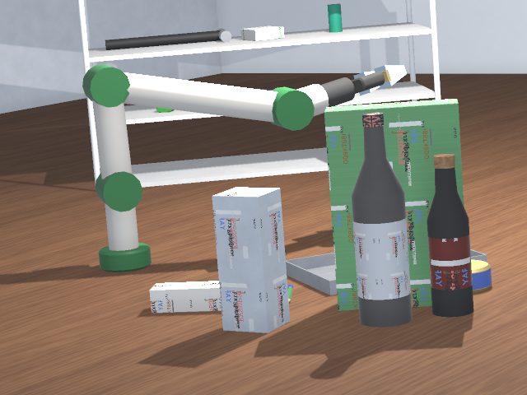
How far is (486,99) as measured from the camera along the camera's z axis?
188.89 inches

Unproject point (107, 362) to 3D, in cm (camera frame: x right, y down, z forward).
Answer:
(-21.5, 22.7, 214.8)

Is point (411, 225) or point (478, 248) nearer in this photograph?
point (411, 225)

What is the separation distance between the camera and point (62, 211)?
3.375 metres

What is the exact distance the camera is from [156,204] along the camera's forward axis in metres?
3.378

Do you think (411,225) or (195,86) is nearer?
(411,225)

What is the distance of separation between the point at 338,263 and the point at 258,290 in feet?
0.495

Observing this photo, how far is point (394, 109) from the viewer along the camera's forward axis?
7.443ft

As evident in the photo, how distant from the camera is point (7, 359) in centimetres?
220.5

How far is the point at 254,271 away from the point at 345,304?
0.177 metres

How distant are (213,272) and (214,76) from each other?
142.07 inches

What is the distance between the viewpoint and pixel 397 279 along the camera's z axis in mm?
2213

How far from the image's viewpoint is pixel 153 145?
4333mm

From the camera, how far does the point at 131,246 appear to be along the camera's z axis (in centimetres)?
273.4

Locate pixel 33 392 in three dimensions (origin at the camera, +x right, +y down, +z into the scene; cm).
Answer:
(-29.9, 25.4, 203.0)

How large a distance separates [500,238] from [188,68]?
11.667ft

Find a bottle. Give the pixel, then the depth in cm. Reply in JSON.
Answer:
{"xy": [380, 234], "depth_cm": 219.8}

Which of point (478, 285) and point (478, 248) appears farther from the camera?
point (478, 248)
